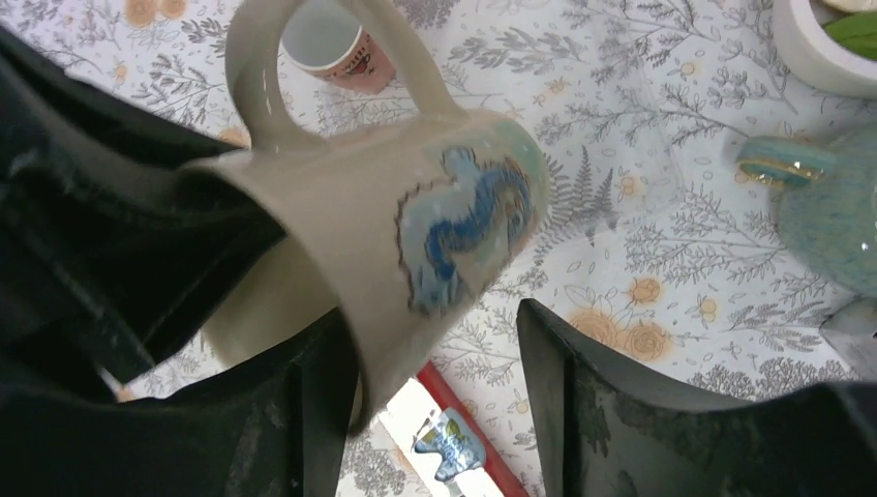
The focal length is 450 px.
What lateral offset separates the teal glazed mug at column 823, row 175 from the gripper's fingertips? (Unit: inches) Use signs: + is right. 8.7
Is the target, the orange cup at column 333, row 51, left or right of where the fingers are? left
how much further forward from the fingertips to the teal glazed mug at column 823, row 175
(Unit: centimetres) 11.7
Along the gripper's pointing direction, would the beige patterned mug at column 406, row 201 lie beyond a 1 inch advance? no
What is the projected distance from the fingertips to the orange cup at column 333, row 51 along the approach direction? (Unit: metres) 0.221
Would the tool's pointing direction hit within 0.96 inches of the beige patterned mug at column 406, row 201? no
